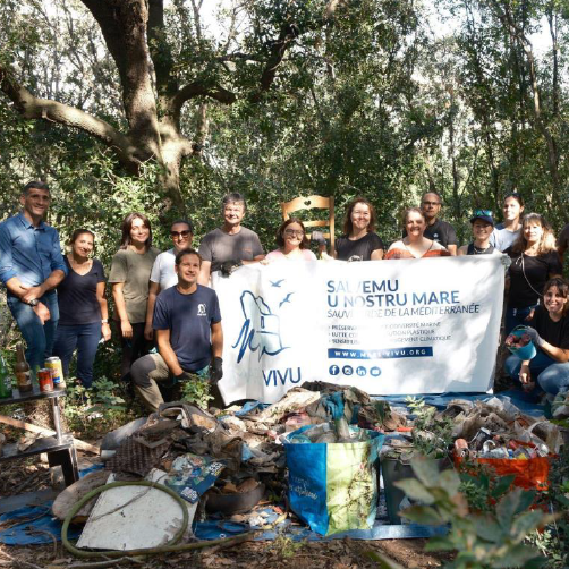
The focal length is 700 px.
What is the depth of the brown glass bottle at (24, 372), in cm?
457.4
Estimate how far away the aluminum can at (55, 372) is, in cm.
454.3
